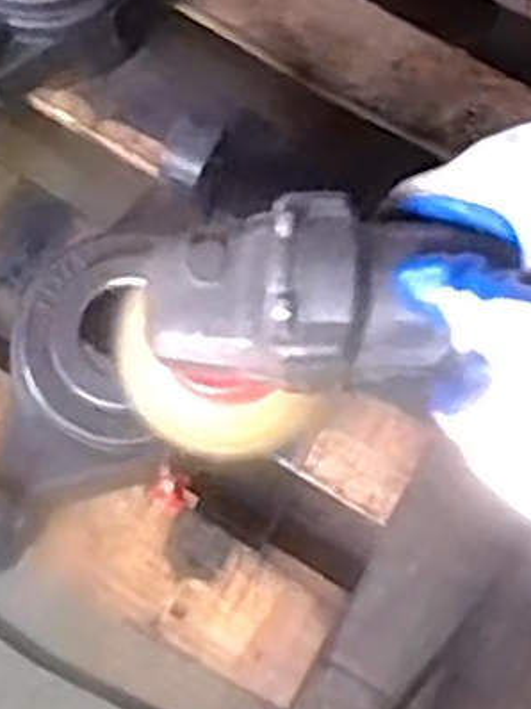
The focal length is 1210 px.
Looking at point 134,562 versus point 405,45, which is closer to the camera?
point 134,562

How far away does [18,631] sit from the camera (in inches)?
28.84

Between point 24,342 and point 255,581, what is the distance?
17.4 centimetres

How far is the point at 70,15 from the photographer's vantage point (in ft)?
2.023

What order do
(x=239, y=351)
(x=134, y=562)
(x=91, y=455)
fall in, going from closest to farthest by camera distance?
1. (x=239, y=351)
2. (x=91, y=455)
3. (x=134, y=562)

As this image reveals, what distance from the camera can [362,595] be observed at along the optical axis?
73.5cm

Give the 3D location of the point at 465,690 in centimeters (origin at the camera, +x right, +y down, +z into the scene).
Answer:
(11.3, 18.8, 72.8)

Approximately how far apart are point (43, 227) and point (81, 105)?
7.9 cm

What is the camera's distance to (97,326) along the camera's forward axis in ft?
1.834

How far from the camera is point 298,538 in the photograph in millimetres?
736

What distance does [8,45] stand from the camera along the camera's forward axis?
621mm

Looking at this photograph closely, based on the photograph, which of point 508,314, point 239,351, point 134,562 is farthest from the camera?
point 134,562

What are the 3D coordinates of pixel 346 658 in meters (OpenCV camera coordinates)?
(0.046, 0.171, 0.728)

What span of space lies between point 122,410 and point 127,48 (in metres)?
0.227

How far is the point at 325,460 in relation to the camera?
650 mm

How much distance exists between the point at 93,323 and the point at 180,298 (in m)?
0.096

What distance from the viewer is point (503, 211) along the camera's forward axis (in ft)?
1.422

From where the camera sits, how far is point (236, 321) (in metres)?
0.464

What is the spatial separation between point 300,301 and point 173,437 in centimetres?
12.2

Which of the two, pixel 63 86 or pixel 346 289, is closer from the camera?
pixel 346 289

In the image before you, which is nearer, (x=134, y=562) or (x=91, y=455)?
(x=91, y=455)

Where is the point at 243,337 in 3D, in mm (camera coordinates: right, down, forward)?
(-9, -7, 463)

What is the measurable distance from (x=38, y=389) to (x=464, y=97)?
0.998 feet
